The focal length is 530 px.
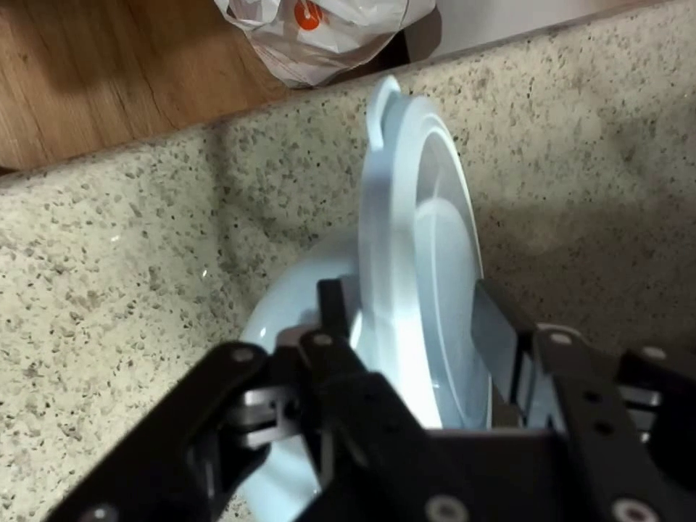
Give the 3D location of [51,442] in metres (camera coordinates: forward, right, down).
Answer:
(0.266, -0.153, 0.094)

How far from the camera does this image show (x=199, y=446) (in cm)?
9.2

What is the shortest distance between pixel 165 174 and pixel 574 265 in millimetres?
279

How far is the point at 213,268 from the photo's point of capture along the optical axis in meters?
0.285

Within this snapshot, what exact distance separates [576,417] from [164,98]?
1085mm

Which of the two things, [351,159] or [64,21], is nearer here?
[351,159]

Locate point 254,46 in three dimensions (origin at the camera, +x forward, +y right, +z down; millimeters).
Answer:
(1021, -181, -417)

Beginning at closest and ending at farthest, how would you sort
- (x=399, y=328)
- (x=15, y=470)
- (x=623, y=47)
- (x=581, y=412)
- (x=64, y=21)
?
(x=581, y=412) < (x=399, y=328) < (x=15, y=470) < (x=623, y=47) < (x=64, y=21)

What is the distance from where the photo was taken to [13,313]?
9.86 inches

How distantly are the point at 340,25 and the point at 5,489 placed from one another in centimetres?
74.4

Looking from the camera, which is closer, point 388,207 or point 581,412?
point 581,412

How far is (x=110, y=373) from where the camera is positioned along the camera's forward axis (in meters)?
0.272

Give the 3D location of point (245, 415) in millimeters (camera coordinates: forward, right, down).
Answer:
(113, -22, 33)

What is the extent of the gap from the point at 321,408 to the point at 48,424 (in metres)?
0.229

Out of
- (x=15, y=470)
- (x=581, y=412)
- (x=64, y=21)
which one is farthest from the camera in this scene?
(x=64, y=21)

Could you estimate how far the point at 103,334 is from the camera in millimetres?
268

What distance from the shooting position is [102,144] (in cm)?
100.6

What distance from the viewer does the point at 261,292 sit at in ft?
0.975

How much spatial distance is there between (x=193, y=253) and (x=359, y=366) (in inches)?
7.37

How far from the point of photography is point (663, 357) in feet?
0.400

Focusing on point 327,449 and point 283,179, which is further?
point 283,179

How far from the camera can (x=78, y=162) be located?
0.840 ft
